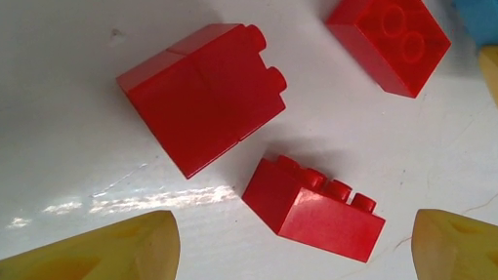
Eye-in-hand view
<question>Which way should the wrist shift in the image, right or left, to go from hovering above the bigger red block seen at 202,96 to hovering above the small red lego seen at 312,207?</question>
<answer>Right</answer>
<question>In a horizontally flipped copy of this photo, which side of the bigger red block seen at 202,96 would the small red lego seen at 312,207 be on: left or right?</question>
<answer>Left</answer>
